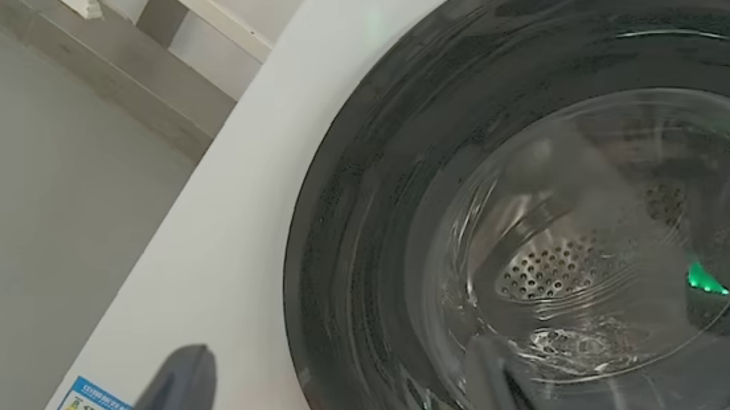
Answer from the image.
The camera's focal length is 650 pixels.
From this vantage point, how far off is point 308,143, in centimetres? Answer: 41.2 centimetres
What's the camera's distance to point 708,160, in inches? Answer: 17.3 inches
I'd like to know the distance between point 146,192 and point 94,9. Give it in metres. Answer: 0.376 metres
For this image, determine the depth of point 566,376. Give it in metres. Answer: 0.533 metres
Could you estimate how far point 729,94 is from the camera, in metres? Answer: 0.389 metres
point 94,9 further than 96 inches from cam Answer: no
